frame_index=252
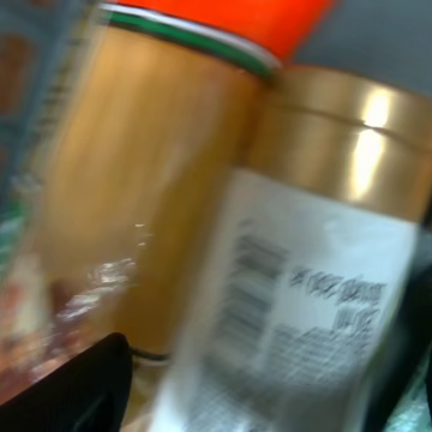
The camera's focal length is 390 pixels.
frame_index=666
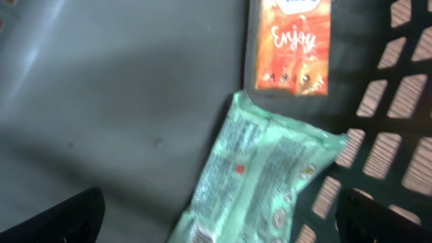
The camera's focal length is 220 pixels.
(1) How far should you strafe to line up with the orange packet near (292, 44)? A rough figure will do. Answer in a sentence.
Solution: The horizontal offset in the image from the tool tip to the orange packet near (292, 44) is 5 centimeters right.
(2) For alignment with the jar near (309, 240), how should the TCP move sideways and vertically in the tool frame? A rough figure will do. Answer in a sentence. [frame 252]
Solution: The gripper is lined up with the jar near (309, 240) once it moves 1 centimeter right and 3 centimeters up.
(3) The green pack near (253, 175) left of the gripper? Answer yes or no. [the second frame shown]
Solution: no
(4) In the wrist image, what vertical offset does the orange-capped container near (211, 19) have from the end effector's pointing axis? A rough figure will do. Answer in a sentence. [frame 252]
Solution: The end-effector-frame vertical offset from the gripper line to the orange-capped container near (211, 19) comes out to 7 centimeters up.
